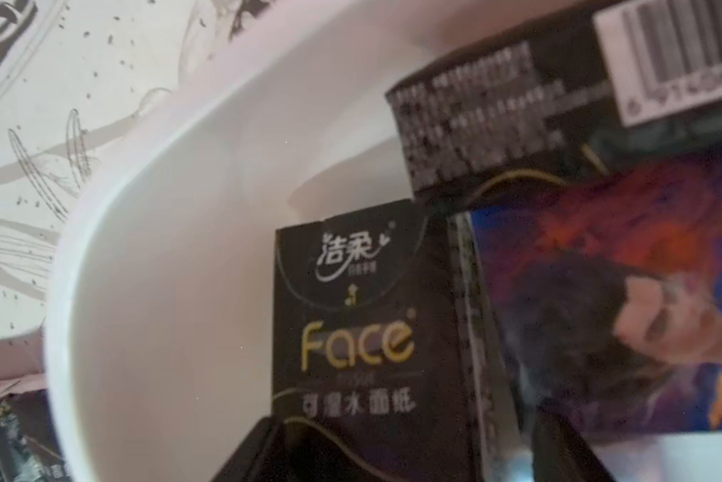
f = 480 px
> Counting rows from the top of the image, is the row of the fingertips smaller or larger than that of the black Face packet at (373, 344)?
Larger
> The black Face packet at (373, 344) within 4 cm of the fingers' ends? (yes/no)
Yes
